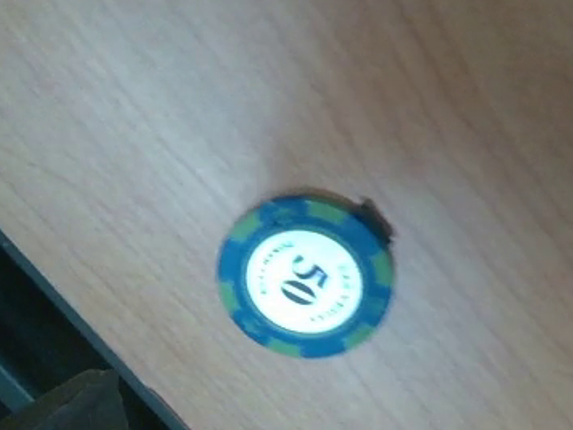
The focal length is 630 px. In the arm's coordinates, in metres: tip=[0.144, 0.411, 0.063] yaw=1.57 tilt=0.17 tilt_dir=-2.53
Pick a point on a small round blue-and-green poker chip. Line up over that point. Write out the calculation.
Small round blue-and-green poker chip: pixel (307, 270)
Going straight down, the gripper lands at: (393, 272)
Error right in the picture ≈ -0.019 m
Error up in the picture ≈ 0.000 m
Picture right, in the arm's axes = (cos(yaw), sin(yaw)) = (cos(1.57), sin(1.57)) = (0.001, 1.000)
Picture up, in the arm's axes = (-sin(yaw), cos(yaw)) = (-1.000, 0.001)
Move = error right · picture right + error up · picture up = -0.019 · (0.001, 1.000) + 0.000 · (-1.000, 0.001) = (0.000, -0.019) m
New position = tip + move = (0.144, 0.411) + (0.000, -0.019) = (0.144, 0.392) m
Length of the move = √(0.000² + (-0.019)²) = 0.019 m
Lined up already (within 0.02 m)? 0.019 < 0.02, so yes
